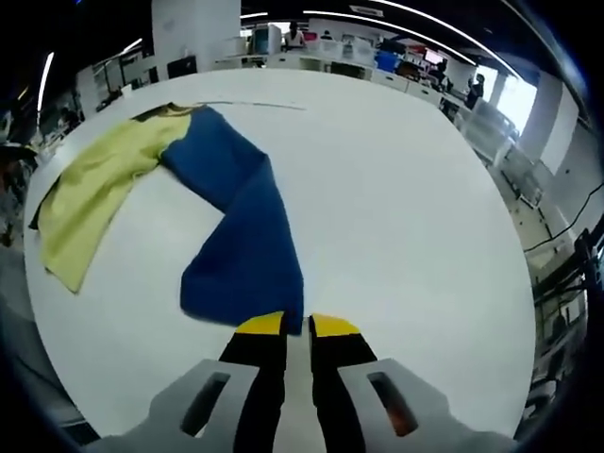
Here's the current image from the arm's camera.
Question: Say the depth of the point at 349,319.
Answer: 0.120 metres.

Question: depth from camera for the point at 411,313
Answer: 0.121 metres.

Question: Checking: how far is the point at 415,343 from the point at 175,258?
Answer: 0.196 metres.

Question: What's the z-distance of the point at 258,240 from the camera?
Answer: 0.143 metres.

Question: Which one's further back, the point at 172,347 or the point at 175,258?
Answer: The point at 175,258.

Question: The point at 181,125 and the point at 415,343: which of them is farther from the lens?
Answer: The point at 181,125.

